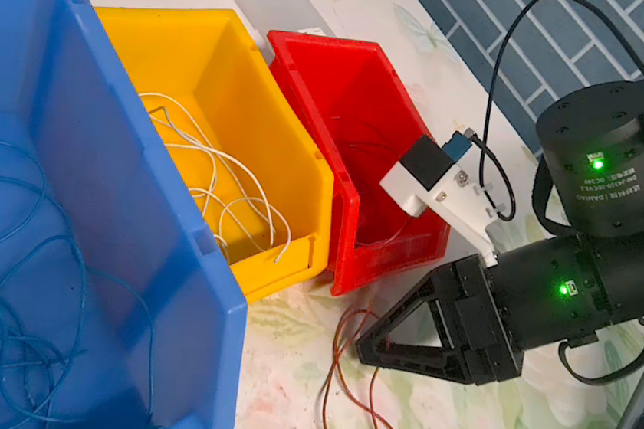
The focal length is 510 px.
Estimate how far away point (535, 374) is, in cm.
44.5
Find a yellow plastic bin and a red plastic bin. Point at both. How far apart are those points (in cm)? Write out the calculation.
Yellow plastic bin: at (231, 77), depth ≈ 36.8 cm
Red plastic bin: at (367, 107), depth ≈ 44.9 cm
Offset across the image ≈ 10.2 cm
Depth offset = 44.9 − 36.8 = 8.1 cm
Distance = √(offset across the image² + depth offset²) = √(10.2² + 8.1²) = 13.0 cm
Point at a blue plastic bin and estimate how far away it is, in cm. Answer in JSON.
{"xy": [112, 107], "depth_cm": 23.7}
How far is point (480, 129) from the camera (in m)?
0.630
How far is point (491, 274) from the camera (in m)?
0.302
